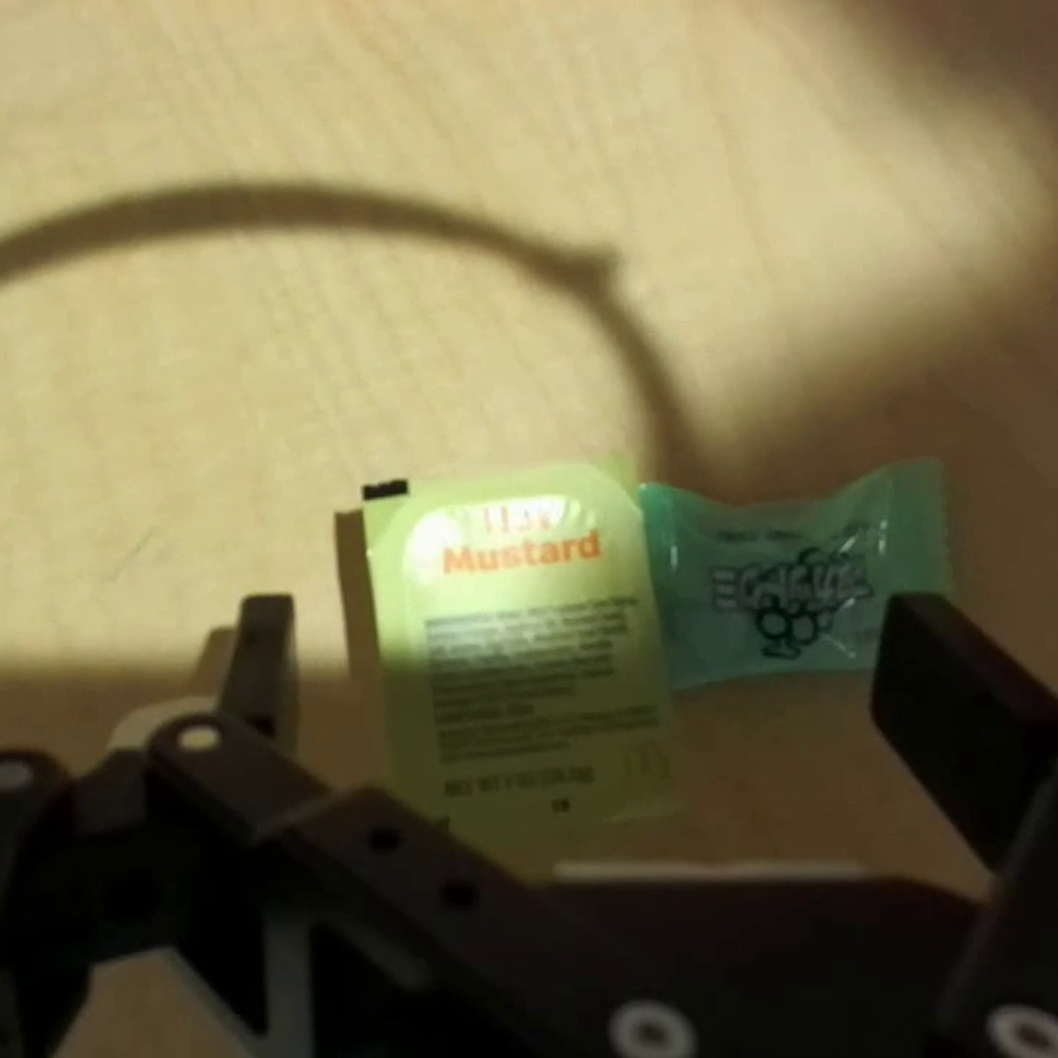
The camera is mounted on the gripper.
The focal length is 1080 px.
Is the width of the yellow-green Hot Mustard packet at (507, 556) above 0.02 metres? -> yes
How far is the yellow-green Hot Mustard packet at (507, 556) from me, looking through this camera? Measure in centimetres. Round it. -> 18 centimetres
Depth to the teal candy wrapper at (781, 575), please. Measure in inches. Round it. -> 8 inches
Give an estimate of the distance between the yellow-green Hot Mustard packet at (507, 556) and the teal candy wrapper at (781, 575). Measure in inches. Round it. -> 2 inches
